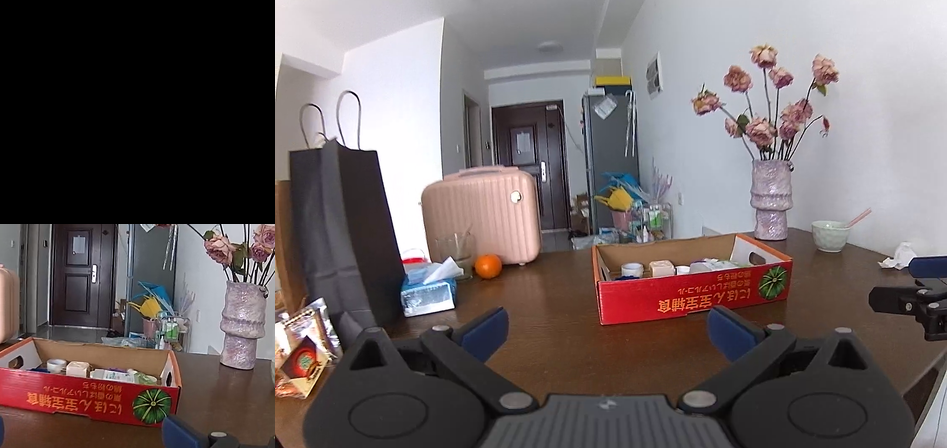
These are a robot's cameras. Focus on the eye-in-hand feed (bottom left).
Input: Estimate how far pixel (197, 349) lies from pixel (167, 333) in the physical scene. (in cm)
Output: roughly 27cm
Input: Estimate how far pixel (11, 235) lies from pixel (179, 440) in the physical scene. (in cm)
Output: roughly 365cm
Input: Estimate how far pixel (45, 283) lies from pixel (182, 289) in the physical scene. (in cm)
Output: roughly 279cm
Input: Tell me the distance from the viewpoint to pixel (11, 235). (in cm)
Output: roughly 317cm
